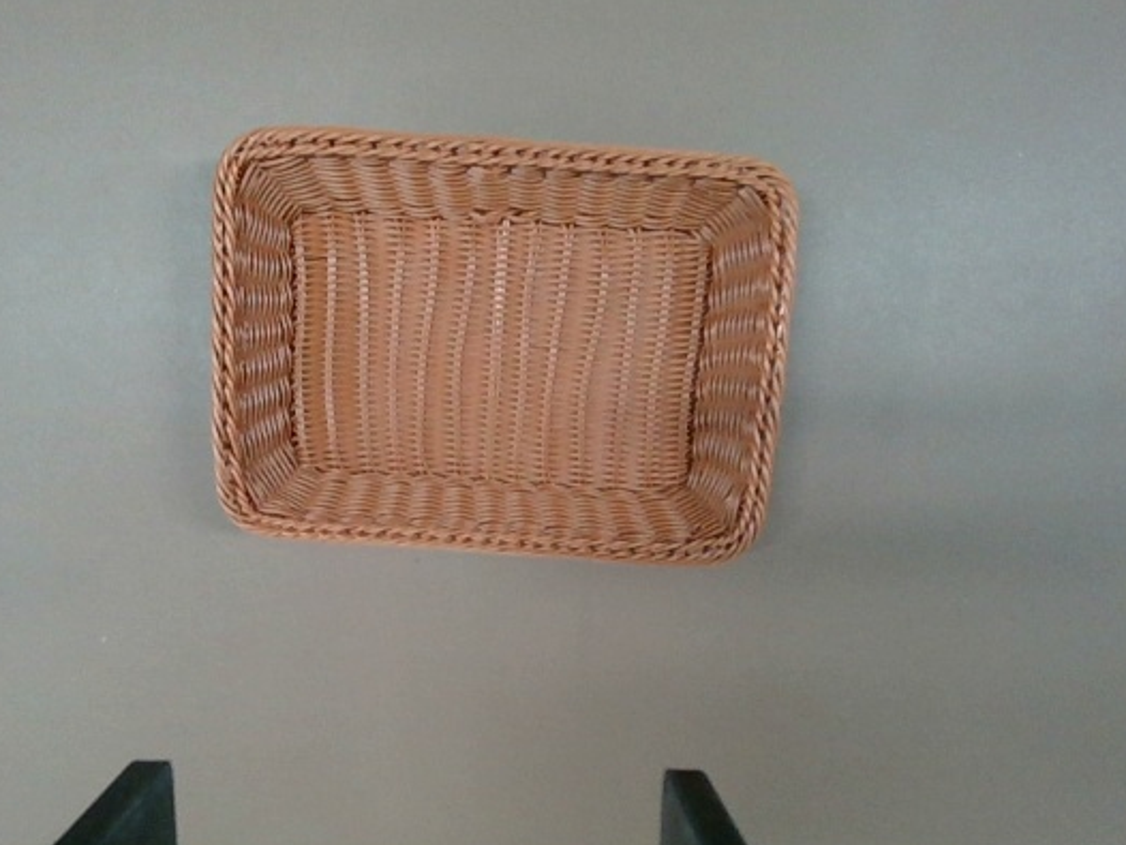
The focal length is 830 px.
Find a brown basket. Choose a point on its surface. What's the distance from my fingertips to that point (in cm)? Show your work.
Where the fingertips would meet: at (419, 814), depth ≈ 16.4 cm
Brown basket: at (491, 343), depth ≈ 55.6 cm
Forward = object depth - fingertip depth = 55.6 - 16.4 = 39.2 cm
Right of the fingertips ≈ 2.4 cm
Down from the fingertips ≈ -16.8 cm
Total distance = sqrt(forward^2 + right^2 + down^2) = sqrt(39.2^2 + 2.4^2 + (-16.8)^2) = 42.7 cm
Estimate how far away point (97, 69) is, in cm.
52.8
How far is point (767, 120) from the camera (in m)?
0.529
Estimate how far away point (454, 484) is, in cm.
57.3
